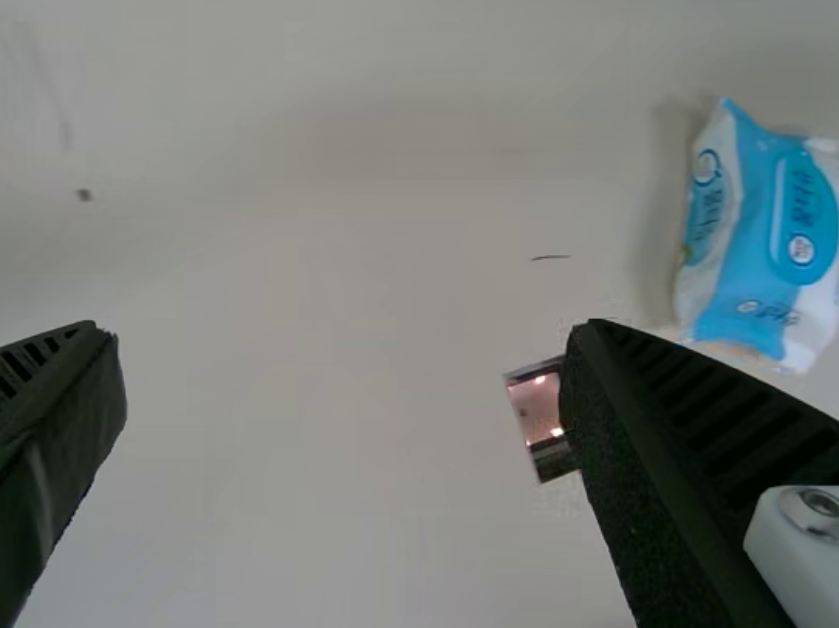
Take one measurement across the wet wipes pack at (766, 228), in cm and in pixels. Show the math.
Physical size: about 12.3 cm
Edge pixels: (750, 351), (780, 135)
Size in pixels = sqrt((780 - 750)^2 + (351 - 135)^2) = 218 px
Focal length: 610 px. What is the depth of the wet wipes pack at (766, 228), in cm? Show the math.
Depth = focal length * physical size / size in pixels = 610 * 12.3 / 218 = 34.4 cm
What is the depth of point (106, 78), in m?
0.331
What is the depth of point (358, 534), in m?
0.297
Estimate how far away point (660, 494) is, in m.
0.075
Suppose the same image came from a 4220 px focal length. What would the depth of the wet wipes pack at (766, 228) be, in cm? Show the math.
Depth = focal length * physical size / size in pixels = 4220 * 12.3 / 218 = 238.1 cm
